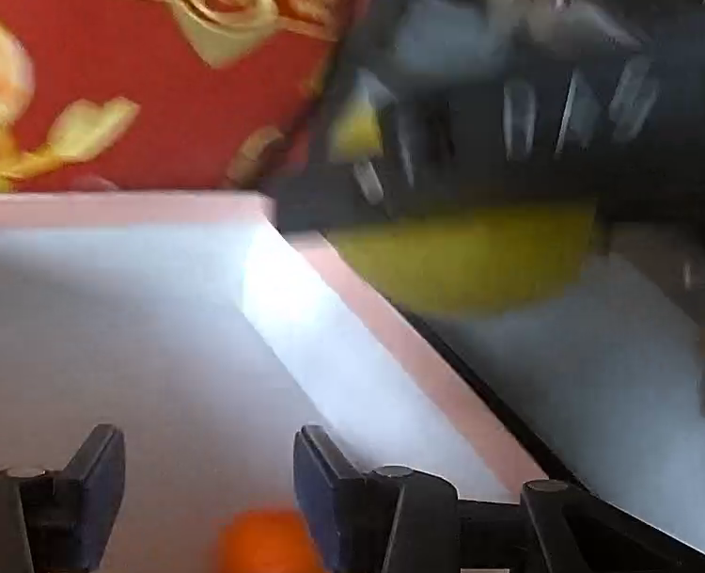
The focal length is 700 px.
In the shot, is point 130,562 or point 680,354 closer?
point 130,562

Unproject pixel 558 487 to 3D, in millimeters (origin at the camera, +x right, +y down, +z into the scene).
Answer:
(32, 29, 99)

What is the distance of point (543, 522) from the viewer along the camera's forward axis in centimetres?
8.9

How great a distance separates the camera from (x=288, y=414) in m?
0.307

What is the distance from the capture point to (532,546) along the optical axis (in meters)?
0.088

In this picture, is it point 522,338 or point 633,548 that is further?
point 522,338

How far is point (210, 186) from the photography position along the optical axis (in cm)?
30.0

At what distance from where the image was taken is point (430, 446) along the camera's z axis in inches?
10.55

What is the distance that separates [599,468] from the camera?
0.284m

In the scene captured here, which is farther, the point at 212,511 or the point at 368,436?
the point at 368,436

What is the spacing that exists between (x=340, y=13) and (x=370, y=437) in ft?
0.592

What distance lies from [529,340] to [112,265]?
0.603 feet

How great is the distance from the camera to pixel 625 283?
27.2 cm

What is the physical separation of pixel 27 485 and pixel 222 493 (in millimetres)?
169

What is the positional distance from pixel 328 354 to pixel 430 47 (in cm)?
19.8

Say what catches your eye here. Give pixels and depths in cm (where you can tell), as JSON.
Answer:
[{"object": "pink box", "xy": [54, 310], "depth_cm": 27.2}, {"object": "small mandarin", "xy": [274, 564]}, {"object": "green fruit", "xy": [477, 262]}]

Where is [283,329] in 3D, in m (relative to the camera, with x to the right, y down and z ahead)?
(-0.032, 0.020, 0.331)

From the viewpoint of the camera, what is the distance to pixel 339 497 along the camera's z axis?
4.29 inches
